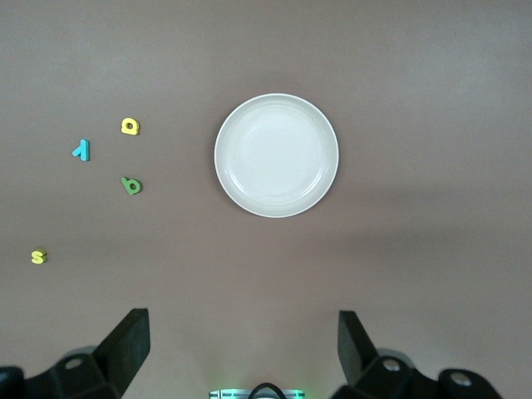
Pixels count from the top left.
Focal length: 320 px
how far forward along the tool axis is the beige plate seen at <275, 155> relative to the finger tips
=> 38.1 cm from the fingertips.
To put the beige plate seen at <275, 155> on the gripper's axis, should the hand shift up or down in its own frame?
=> Go up.
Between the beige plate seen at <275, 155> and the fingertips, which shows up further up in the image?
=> The beige plate seen at <275, 155> is further up in the image.
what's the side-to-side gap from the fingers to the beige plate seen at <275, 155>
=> Best guess: 2.7 cm to the right.
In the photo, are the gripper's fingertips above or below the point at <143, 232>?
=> The gripper's fingertips appear below the point at <143, 232> in the photo.
